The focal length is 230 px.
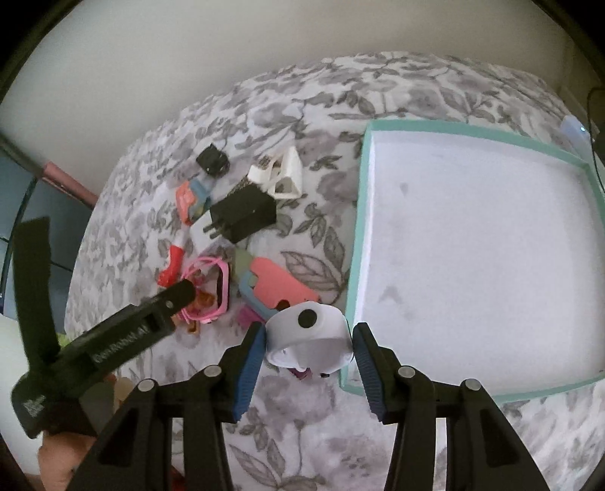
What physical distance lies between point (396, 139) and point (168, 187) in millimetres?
341

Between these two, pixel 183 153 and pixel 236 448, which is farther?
pixel 183 153

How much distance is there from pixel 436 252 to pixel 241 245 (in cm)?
18.2

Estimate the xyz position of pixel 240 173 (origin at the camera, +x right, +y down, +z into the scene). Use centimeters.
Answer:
(-8.4, -11.7, 26.8)

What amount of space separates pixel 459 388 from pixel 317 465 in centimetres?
14.7

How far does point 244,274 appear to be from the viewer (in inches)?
7.69

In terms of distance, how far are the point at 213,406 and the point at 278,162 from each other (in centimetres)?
22.1

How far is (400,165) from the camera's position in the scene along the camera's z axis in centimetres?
19.4

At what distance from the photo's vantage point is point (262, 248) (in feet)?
0.722

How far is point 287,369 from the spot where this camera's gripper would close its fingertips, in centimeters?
6.8

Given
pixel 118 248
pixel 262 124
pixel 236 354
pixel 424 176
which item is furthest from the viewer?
pixel 118 248

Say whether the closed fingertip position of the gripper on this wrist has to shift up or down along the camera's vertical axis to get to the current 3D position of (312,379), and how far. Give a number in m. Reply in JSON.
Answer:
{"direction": "down", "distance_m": 0.052}

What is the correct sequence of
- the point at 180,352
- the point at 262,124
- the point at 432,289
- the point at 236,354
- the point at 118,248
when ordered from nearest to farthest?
1. the point at 236,354
2. the point at 432,289
3. the point at 180,352
4. the point at 262,124
5. the point at 118,248

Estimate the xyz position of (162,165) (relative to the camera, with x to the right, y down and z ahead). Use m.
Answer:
(-0.294, -0.207, 0.375)

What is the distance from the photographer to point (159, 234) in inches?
11.59

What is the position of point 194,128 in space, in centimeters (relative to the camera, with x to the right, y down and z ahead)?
(-23.3, -28.4, 37.8)

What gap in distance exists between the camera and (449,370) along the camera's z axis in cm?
13.3

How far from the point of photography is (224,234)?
0.664 feet

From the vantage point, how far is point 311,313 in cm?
10.7

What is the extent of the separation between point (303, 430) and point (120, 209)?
56.4 centimetres

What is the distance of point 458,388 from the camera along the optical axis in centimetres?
6.5

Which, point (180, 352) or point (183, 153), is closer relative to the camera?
point (180, 352)

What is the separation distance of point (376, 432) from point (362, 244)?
14.4 cm

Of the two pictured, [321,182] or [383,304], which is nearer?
[383,304]

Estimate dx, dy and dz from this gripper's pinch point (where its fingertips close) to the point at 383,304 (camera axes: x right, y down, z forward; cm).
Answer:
(5.6, -0.8, 3.6)

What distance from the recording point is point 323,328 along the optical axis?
0.333 feet

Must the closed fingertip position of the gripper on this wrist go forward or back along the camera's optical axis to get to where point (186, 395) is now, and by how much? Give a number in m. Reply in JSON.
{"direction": "back", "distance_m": 0.070}
